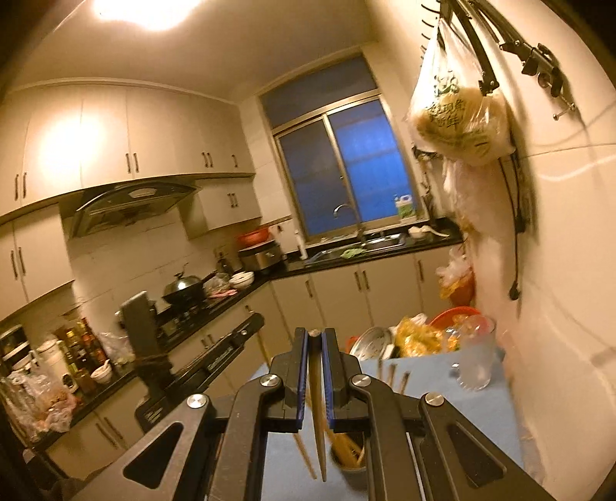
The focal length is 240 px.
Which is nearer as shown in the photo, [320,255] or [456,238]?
[456,238]

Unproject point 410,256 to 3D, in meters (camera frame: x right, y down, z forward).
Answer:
(0.603, -0.094, 1.357)

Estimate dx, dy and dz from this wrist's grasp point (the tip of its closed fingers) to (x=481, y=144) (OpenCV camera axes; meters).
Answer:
(0.335, -0.289, 0.199)

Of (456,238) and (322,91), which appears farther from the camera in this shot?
(322,91)

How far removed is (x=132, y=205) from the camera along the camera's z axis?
102.1cm

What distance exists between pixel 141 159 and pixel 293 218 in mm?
1443

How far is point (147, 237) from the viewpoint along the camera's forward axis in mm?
1429

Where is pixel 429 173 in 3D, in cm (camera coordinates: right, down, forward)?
(86.5, -72.9, 148.3)

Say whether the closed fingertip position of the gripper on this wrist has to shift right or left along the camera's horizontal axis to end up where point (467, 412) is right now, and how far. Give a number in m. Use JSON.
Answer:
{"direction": "right", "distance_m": 0.304}

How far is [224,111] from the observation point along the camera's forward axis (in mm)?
1800

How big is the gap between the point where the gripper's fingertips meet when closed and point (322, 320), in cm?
167.9

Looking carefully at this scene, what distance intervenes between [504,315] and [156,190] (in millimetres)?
1759

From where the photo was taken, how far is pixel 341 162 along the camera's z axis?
1.930 metres

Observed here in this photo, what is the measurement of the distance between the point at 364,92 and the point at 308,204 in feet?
3.985

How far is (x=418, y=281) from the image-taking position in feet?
4.565

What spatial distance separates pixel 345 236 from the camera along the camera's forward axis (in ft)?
6.812

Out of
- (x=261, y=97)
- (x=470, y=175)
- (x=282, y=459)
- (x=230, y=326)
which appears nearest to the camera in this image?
(x=282, y=459)

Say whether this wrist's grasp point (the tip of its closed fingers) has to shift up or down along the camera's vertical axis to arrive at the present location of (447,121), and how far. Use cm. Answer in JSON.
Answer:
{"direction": "up", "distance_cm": 33.4}

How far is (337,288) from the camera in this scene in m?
1.627

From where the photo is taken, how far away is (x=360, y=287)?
1558 mm

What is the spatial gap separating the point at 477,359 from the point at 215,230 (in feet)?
6.372

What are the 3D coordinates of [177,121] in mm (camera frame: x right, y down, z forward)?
(-1012, -1135, 1303)

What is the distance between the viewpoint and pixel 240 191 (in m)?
2.030

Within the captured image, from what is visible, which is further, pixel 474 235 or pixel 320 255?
pixel 320 255

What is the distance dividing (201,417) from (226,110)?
8.331ft

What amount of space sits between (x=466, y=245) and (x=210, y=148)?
1952mm

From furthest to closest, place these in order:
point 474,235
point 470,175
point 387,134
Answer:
point 387,134 → point 474,235 → point 470,175
